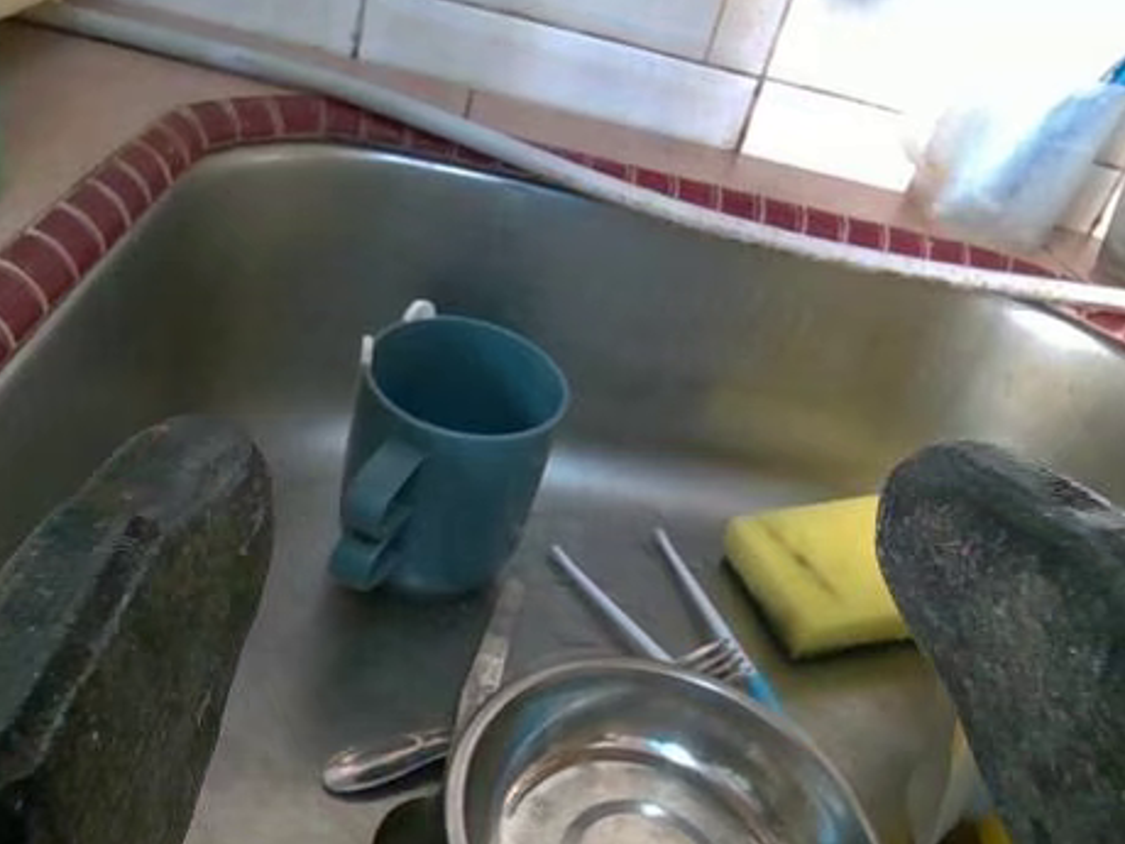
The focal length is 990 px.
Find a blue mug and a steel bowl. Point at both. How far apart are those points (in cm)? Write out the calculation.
Blue mug: pixel (441, 448), depth: about 34.5 cm
Steel bowl: pixel (663, 813), depth: about 34.0 cm
Difference in the image plane: about 14.8 cm
Depth difference = 34.5 - 34.0 = 0.5 cm
Distance = sqrt(difference in the image plane^2 + depth difference^2) = sqrt(14.8^2 + 0.5^2) = 14.8 cm
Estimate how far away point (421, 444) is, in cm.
34.6
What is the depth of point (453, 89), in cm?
46.1
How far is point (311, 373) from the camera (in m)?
0.41
